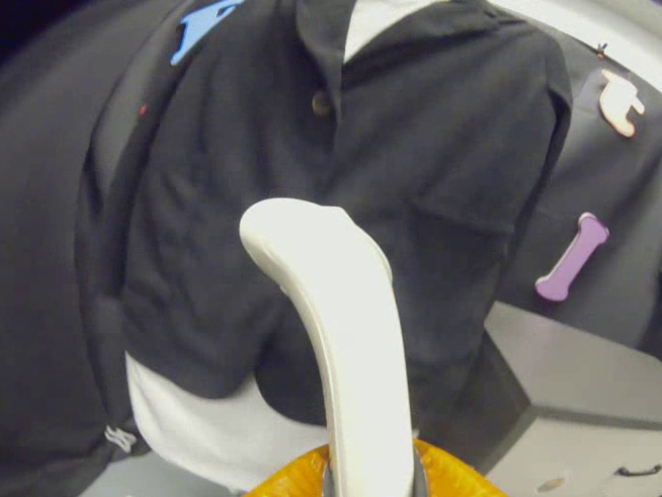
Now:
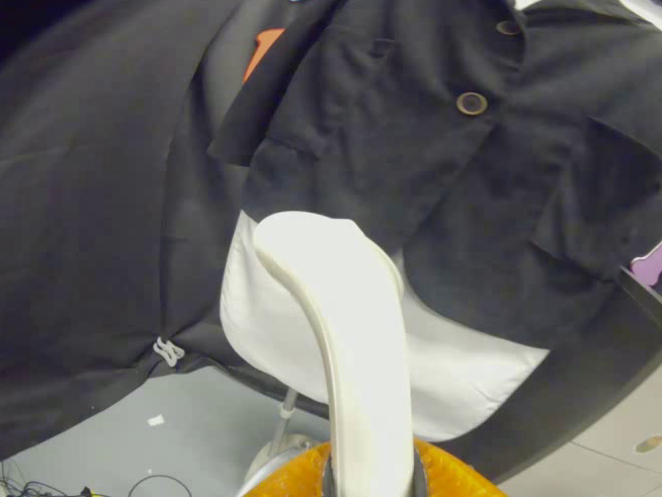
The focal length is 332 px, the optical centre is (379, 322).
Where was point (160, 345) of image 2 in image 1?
[111, 433]
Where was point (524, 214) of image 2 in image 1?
hidden
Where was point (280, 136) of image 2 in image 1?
[139, 269]
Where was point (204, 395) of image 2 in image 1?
[163, 475]
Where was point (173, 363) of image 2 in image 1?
[128, 449]
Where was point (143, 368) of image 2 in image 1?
[101, 456]
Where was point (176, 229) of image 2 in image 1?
[97, 322]
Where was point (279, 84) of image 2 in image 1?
[130, 214]
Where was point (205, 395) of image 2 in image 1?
[164, 475]
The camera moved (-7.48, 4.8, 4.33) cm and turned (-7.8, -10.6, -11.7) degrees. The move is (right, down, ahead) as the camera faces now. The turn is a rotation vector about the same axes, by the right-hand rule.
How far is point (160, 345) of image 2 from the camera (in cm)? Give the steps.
Match in image 1: (111, 433)
Lens distortion: too large to triangulate
Estimated depth ≈ 109.1 cm
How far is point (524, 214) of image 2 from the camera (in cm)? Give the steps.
Match in image 1: hidden, so can't triangulate
Estimated depth ≈ 21.7 cm
